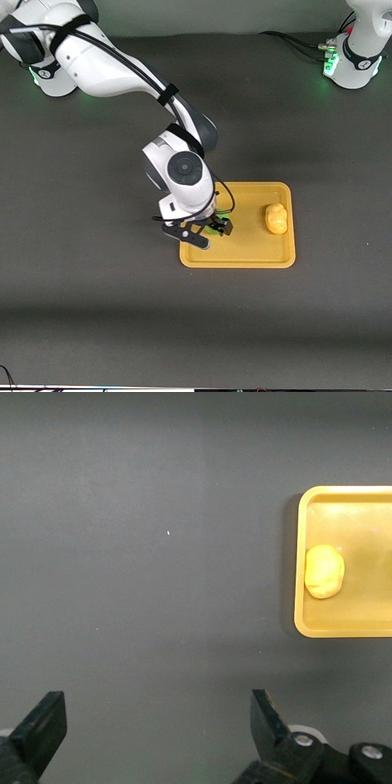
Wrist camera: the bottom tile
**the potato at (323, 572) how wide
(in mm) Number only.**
68

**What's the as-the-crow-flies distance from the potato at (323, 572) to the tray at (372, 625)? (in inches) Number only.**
5.9

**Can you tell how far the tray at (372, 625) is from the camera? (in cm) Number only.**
57.8

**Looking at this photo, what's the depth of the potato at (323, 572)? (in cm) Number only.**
53.6

